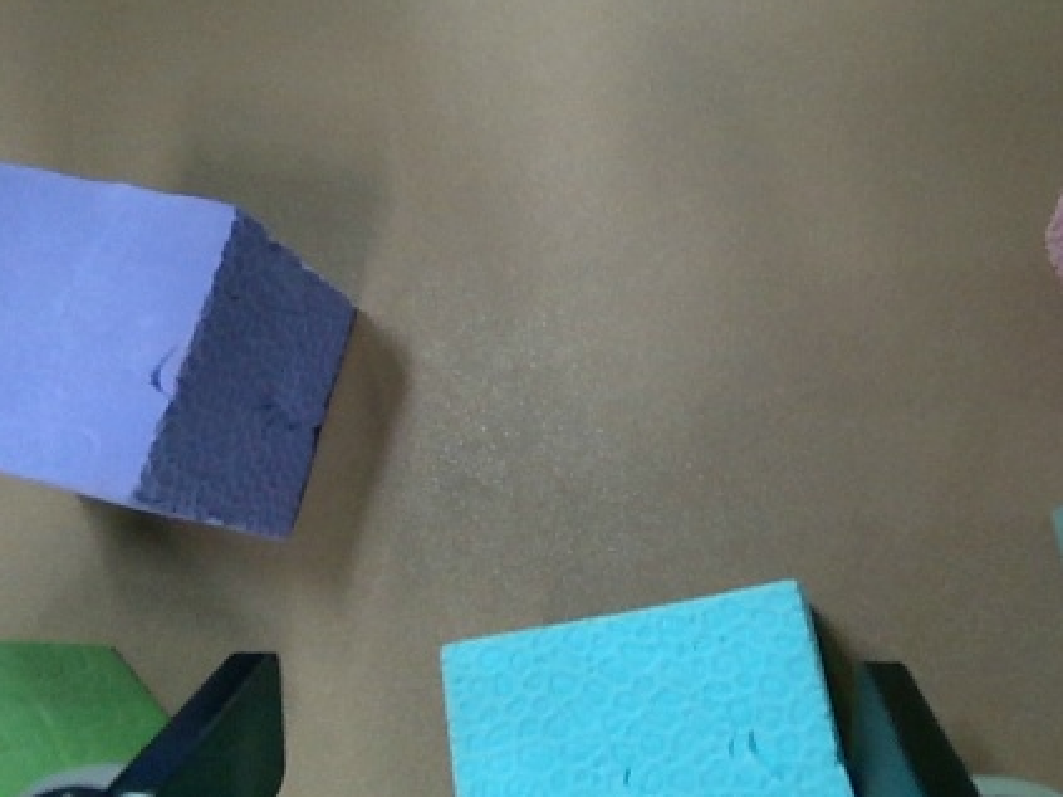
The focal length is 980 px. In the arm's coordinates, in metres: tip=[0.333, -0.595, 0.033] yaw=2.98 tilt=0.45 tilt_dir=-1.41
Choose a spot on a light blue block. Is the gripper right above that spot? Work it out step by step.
Light blue block: at (654, 785)
Going straight down, the gripper lands at: (569, 711)
Gap right in the picture ≈ 0.017 m
Gap up in the picture ≈ -0.010 m
Picture right, in the arm's axes = (cos(yaw), sin(yaw)) = (cos(2.98), sin(2.98)) = (-0.987, 0.161)
Picture up, in the arm's axes = (-sin(yaw), cos(yaw)) = (-0.161, -0.987)
Move = gap right × picture right + gap up × picture up = 0.017 × (-0.987, 0.161) + (-0.010) × (-0.161, -0.987) = (-0.015, 0.013) m
New position = tip + move = (0.333, -0.595) + (-0.015, 0.013) = (0.318, -0.582) m
Distance to move = √((-0.015)² + 0.013²) = 0.01985 m
Lined up (within 0.02 m)? 0.01985 < 0.02, so yes
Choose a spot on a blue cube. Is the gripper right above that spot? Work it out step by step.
Blue cube: at (116, 343)
Going straight down, the gripper lands at: (569, 711)
Gap right in the picture ≈ -0.080 m
Gap up in the picture ≈ 0.065 m
Picture right, in the arm's axes = (cos(yaw), sin(yaw)) = (cos(2.98), sin(2.98)) = (-0.987, 0.161)
Picture up, in the arm's axes = (-sin(yaw), cos(yaw)) = (-0.161, -0.987)
Move = gap right × picture right + gap up × picture up = -0.080 × (-0.987, 0.161) + 0.065 × (-0.161, -0.987) = (0.068, -0.077) m
New position = tip + move = (0.333, -0.595) + (0.068, -0.077) = (0.401, -0.672) m
Distance to move = √(0.068² + (-0.077)²) = 0.103 m
Lined up (within 0.02 m)? 0.103 ≥ 0.02, so no
